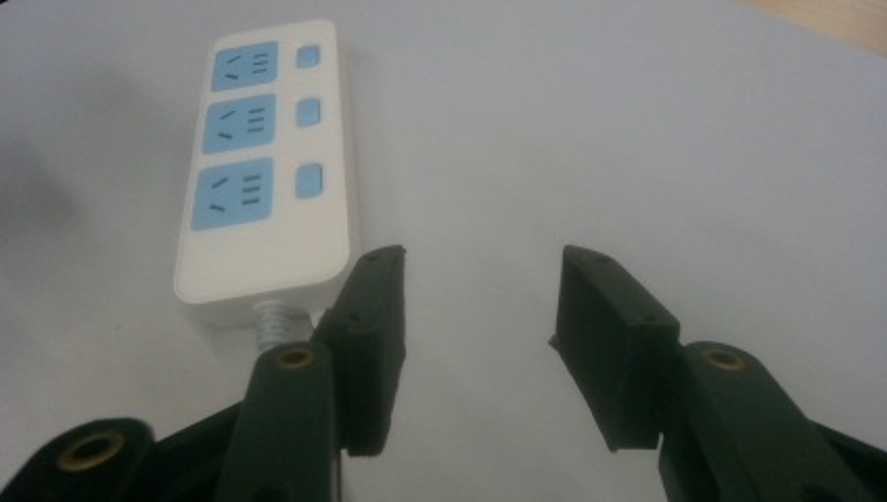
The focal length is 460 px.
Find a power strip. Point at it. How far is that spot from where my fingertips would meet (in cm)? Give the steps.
Where the fingertips would meet: pixel (478, 277), depth: about 11.2 cm
Power strip: pixel (268, 249), depth: about 18.0 cm
Ahead = object depth - fingertip depth = 18.0 - 11.2 = 6.8 cm
Right of the fingertips: about -7.8 cm
Down from the fingertips: about -0.7 cm
Distance = sqrt(ahead^2 + right^2 + down^2) = sqrt(6.8^2 + (-7.8)^2 + (-0.7)^2) = 10.4 cm
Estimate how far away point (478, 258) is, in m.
0.20
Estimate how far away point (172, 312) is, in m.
0.20
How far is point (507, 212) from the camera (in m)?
0.21
